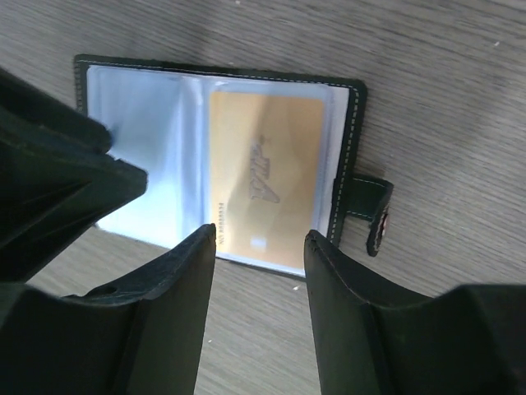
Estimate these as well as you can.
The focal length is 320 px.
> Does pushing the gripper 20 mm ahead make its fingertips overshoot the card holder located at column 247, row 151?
no
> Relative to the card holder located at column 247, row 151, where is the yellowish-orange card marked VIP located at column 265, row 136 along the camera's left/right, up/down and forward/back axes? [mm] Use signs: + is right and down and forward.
+9, -7, -5
